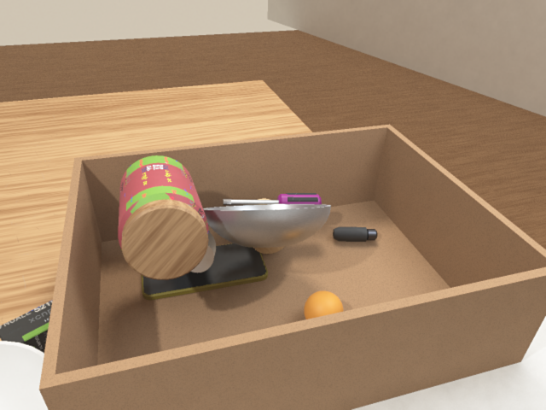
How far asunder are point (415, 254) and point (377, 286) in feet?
0.27

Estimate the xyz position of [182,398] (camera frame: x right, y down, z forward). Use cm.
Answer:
(-6.3, 13.4, 30.6)

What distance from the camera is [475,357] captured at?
15.61 inches

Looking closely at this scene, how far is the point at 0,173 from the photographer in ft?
2.30

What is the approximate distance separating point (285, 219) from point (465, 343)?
188 millimetres

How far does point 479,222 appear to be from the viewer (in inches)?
17.55

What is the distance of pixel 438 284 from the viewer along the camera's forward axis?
1.673ft

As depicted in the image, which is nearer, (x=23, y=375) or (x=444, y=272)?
(x=23, y=375)

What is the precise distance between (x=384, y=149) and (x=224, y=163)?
0.22 metres

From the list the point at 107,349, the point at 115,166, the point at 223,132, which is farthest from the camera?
the point at 223,132

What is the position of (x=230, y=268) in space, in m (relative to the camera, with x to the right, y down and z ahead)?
(-0.049, 0.074, 0.512)

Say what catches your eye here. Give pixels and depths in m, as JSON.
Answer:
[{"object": "plug", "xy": [354, 234], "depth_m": 0.560}, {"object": "jar", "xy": [161, 219], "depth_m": 0.349}, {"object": "bowl", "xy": [267, 223], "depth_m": 0.395}]

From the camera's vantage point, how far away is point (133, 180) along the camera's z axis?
405 millimetres

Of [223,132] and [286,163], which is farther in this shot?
[223,132]

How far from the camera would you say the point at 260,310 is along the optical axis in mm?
471

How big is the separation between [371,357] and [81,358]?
229 mm

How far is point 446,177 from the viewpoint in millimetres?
485

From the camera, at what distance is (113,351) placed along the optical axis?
42.3 cm
